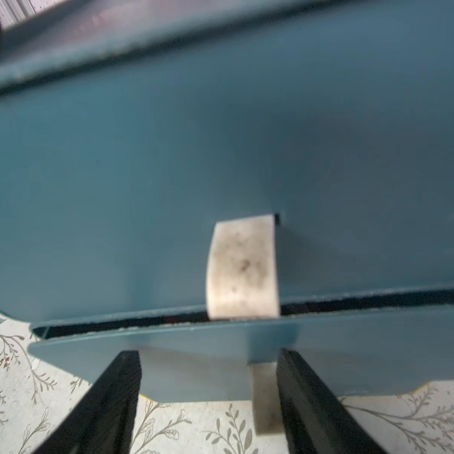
what length is the pale tab handle @ column 241, row 281
Give it in m. Just the number.

0.02

